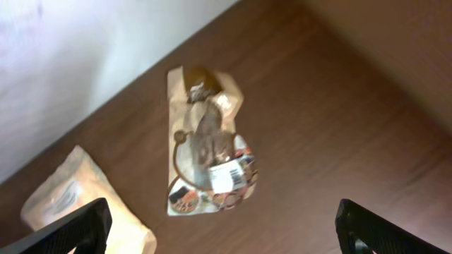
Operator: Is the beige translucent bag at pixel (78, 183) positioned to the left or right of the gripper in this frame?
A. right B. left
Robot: B. left
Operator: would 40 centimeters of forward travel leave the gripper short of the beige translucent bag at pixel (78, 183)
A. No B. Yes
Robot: A. No
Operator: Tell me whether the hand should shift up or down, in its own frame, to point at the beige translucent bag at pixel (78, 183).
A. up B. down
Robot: B. down
